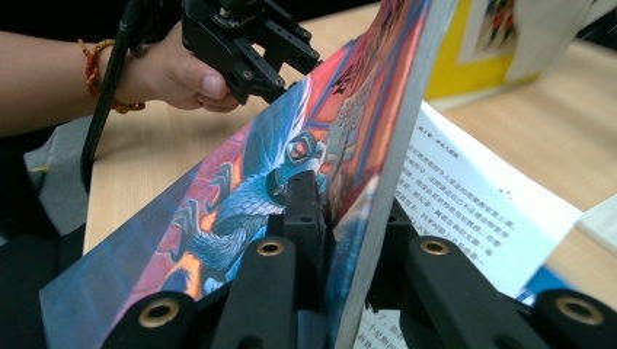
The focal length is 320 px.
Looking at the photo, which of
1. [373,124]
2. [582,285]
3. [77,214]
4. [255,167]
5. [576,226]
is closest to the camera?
[373,124]

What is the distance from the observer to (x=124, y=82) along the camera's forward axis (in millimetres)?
293

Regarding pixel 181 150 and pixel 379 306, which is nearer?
pixel 379 306

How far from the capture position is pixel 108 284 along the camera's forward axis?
192mm

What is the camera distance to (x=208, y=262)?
0.522 ft

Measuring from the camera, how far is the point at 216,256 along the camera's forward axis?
0.16m

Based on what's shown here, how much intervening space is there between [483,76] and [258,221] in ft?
1.02

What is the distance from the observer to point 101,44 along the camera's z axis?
0.931 feet

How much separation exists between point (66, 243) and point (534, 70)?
53.7 cm

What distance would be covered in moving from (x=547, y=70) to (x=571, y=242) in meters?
0.25

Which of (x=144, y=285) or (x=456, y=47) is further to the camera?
(x=456, y=47)

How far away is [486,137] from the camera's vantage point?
0.972ft

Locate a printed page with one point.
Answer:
(466, 197)

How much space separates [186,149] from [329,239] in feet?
0.92

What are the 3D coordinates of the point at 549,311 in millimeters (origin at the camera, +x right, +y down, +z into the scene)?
(41, 23, 54)

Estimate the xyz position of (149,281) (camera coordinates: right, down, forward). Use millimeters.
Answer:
(-89, 60, 176)

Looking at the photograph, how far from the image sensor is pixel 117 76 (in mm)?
282

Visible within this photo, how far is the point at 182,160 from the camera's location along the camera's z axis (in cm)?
31.6
